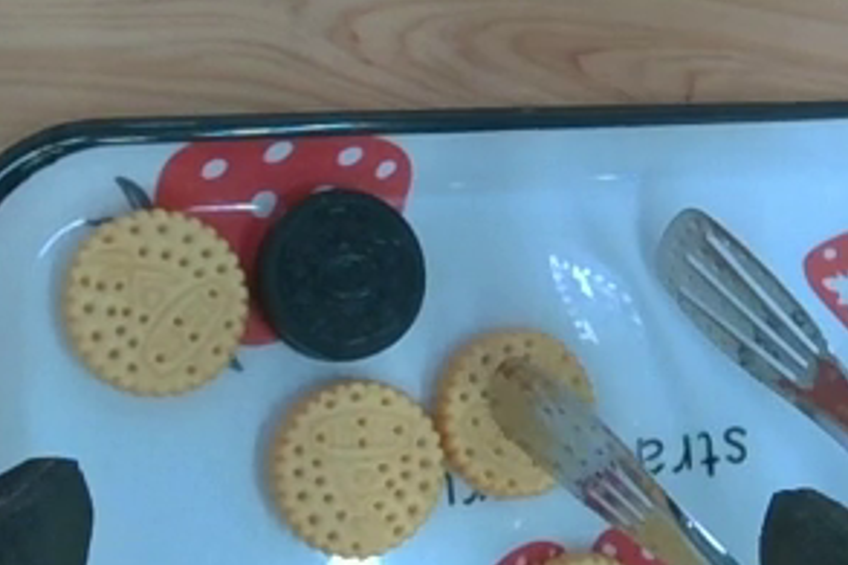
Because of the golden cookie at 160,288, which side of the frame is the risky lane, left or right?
left

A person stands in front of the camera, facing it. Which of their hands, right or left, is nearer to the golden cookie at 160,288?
right

